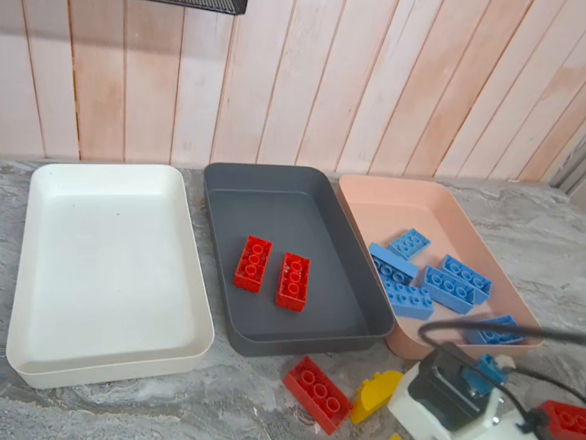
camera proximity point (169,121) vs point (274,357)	point (274,357)
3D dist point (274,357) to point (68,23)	44.8 centimeters
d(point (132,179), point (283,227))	21.6 centimeters
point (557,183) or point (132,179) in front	point (132,179)
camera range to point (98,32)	50.3 centimeters
